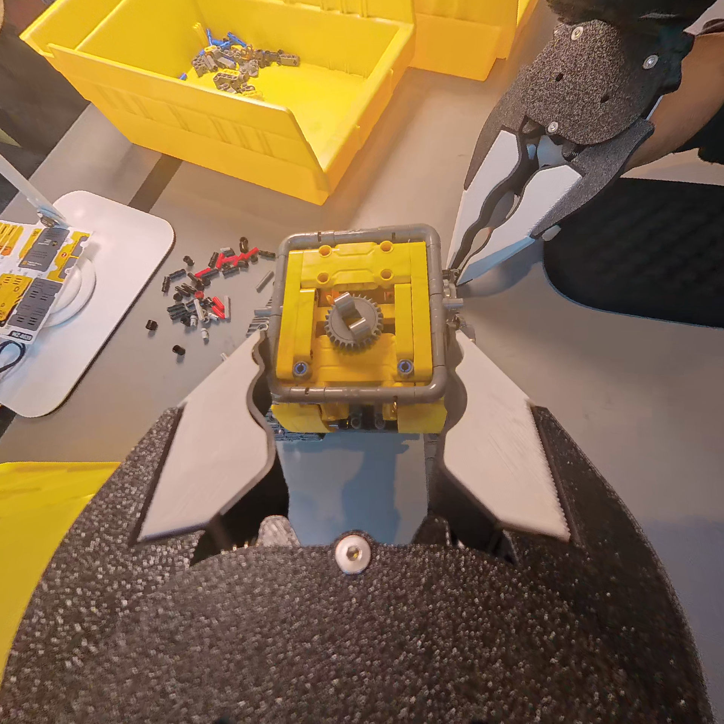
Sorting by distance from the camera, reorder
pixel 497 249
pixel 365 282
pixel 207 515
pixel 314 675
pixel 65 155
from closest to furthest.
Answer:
pixel 314 675
pixel 207 515
pixel 365 282
pixel 497 249
pixel 65 155

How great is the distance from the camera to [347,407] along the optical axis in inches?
5.80

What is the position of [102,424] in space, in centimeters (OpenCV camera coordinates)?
(-23.0, 5.5, 26.9)

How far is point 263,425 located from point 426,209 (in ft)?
0.962

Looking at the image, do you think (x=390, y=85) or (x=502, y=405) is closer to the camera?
(x=502, y=405)

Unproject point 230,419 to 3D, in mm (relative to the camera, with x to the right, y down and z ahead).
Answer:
(-37, 16, 84)

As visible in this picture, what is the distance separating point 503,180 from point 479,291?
8.8 centimetres

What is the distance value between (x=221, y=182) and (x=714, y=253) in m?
0.460

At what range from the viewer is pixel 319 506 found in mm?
234

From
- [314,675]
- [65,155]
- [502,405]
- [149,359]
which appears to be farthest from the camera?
[65,155]

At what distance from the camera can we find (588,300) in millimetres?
254

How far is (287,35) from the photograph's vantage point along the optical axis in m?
0.359

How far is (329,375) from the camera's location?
5.09 inches

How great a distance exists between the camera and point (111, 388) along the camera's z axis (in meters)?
0.278

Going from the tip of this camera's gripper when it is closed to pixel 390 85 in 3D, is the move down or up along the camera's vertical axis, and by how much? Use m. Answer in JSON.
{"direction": "up", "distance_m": 0.260}

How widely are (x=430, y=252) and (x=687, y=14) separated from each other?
0.553ft

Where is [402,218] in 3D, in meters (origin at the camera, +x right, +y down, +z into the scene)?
(0.040, -0.143, 0.303)

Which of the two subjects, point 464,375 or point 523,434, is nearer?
point 523,434

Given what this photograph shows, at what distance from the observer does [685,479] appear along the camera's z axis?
0.216 meters

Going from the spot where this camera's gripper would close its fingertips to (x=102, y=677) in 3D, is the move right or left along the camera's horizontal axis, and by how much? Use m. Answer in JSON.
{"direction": "left", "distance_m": 0.034}

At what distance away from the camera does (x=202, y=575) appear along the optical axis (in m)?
0.049

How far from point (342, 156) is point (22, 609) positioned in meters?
0.446

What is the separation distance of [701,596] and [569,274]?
237mm

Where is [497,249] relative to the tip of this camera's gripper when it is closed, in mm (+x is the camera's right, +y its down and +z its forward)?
(100, -69, 71)

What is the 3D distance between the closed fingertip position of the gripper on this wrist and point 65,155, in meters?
0.486

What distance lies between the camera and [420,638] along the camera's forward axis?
43 mm

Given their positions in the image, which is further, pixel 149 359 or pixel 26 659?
pixel 149 359
